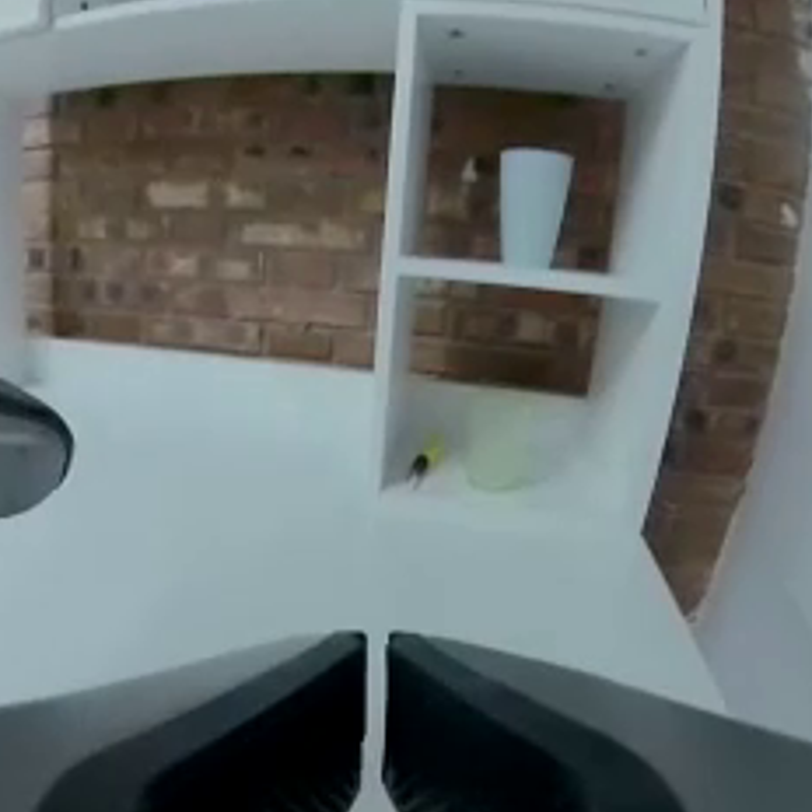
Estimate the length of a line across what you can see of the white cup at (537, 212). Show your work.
Real span ≈ 12.8 cm
Edge pixels: (537, 148), (537, 267)
Apparent span = 267 − 148 = 119 px
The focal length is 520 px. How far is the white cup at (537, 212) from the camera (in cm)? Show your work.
Depth = focal length × real span ÷ apparent span = 520 × 12.8 ÷ 119 = 55.9 cm
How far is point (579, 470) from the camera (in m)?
0.64
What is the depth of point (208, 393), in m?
0.82
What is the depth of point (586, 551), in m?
0.49
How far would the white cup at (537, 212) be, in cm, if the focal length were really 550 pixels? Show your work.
Depth = focal length × real span ÷ apparent span = 550 × 12.8 ÷ 119 = 59.2 cm
